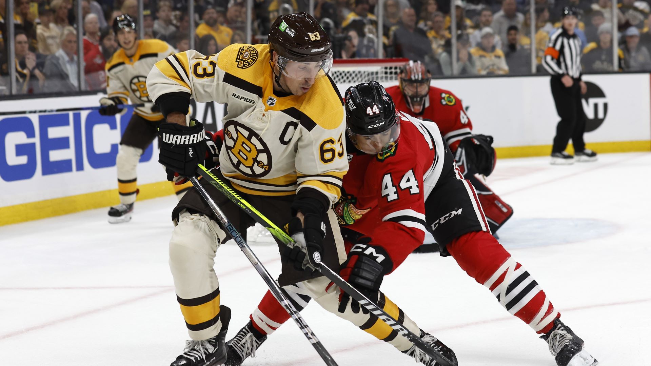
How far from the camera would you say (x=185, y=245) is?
4145 mm

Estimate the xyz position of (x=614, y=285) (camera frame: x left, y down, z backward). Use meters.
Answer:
(-1.22, 0.43, -6.59)

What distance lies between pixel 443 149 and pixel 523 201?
612 centimetres

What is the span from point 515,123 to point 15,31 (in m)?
6.80

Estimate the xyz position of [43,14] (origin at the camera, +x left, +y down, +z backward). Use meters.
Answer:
(2.04, -1.22, -11.29)

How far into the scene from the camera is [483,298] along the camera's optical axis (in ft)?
20.7

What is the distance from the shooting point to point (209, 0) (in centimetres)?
1395

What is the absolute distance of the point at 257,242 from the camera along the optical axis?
868 centimetres

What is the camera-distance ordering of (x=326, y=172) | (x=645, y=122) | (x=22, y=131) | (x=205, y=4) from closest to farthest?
(x=326, y=172) → (x=22, y=131) → (x=205, y=4) → (x=645, y=122)

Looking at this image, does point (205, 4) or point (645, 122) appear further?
point (645, 122)

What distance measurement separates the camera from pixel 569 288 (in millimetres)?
6535

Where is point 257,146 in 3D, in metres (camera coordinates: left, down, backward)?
(0.19, -0.10, -4.36)

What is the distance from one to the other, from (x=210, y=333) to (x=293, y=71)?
774mm

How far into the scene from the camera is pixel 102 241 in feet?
29.9

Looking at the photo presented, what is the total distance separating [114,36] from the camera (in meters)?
11.0

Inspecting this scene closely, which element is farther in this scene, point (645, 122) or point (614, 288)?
point (645, 122)

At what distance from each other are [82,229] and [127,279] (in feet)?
8.61

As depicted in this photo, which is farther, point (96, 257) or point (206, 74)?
point (96, 257)

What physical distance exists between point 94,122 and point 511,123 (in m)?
6.22

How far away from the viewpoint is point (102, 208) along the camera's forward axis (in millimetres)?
11336

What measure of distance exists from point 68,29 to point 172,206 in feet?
5.02

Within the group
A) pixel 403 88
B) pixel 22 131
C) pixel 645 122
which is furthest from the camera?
pixel 645 122

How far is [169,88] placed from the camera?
445 cm
